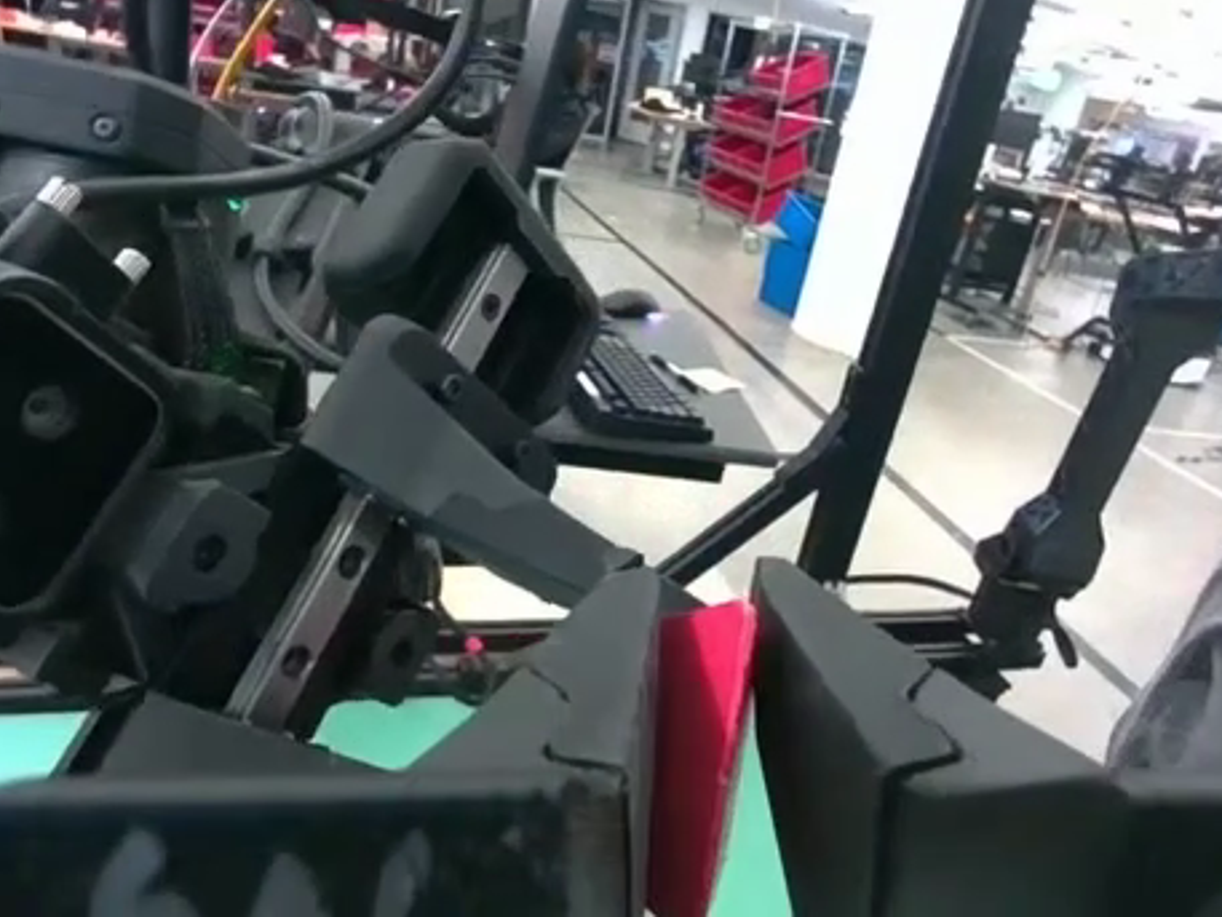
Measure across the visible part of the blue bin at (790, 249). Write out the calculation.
Actual size ≈ 64.5 cm
Edges: (773, 309), (803, 195)
Apparent size = sqrt((803 - 773)^2 + (309 - 195)^2) = 118 px
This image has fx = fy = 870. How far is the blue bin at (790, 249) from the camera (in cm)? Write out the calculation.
Depth = focal length * actual size / apparent size = 870 * 64.5 / 118 = 475.6 cm
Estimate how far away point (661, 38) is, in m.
5.420
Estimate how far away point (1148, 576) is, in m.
2.876
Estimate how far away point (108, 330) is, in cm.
13.7
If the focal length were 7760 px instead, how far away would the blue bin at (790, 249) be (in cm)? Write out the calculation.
Depth = focal length * actual size / apparent size = 7760 * 64.5 / 118 = 4241.7 cm
